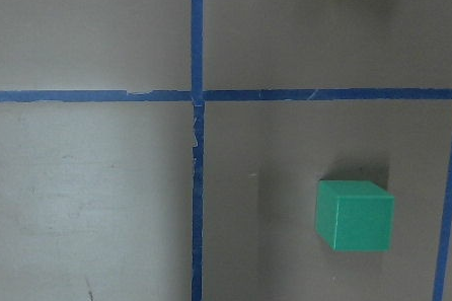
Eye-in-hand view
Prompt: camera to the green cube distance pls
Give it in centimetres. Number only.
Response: 39.3

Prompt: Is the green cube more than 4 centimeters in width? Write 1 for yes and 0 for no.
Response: 1

